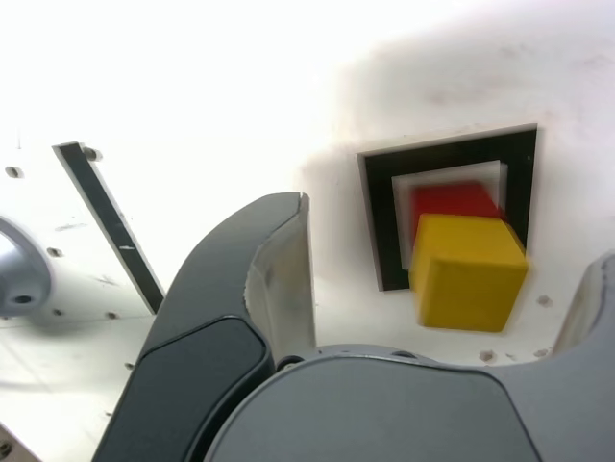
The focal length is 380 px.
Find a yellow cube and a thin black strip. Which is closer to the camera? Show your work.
Yellow cube: at (467, 271), depth ≈ 16.0 cm
Thin black strip: at (109, 222), depth ≈ 26.7 cm
Compare the depths: 16.0 < 26.7
Answer: yellow cube
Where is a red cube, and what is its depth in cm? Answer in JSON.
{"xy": [454, 200], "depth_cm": 20.5}
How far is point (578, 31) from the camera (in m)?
0.176
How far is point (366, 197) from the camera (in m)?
0.234
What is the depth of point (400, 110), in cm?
20.4
